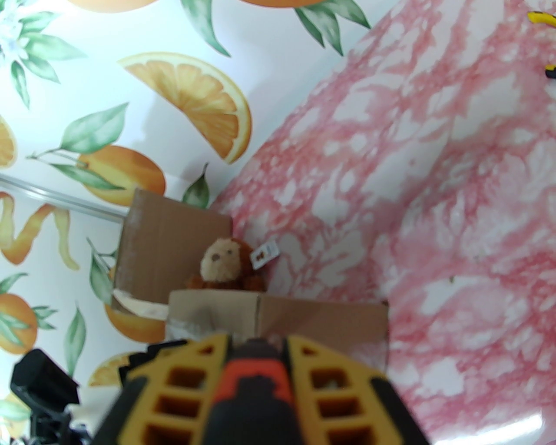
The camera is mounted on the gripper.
Compute the depth of pixel [160, 31] in camera coordinates.
406 mm.
Estimate, in the real 3D scene, the distance from pixel [344, 94] to pixel [182, 142].
387 mm.
Guess how far pixel [308, 216] is from the lens.
432 mm.
From the camera, how far is pixel [299, 52]?
463 mm.
For this image, is pixel [182, 142] less than 1000 mm away from the camera?
Yes.
Camera distance of pixel [66, 152]?
628 mm.
How much distance separates the camera from pixel [293, 211]?
468 mm.
the depth at pixel [344, 94]?
423 mm.
